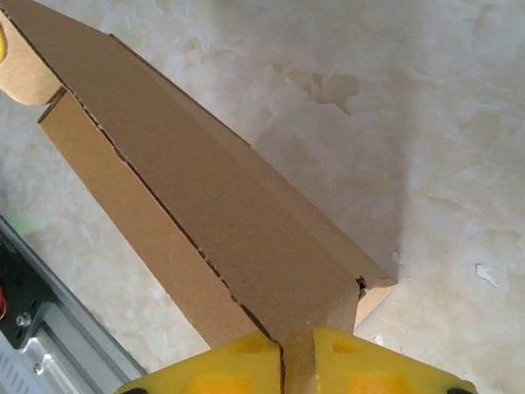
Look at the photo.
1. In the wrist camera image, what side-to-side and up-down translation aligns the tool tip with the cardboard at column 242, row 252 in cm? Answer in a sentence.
Jog 1.3 cm left and 2.0 cm up.
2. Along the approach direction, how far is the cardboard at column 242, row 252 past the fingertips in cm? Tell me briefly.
0.9 cm along the approach axis.
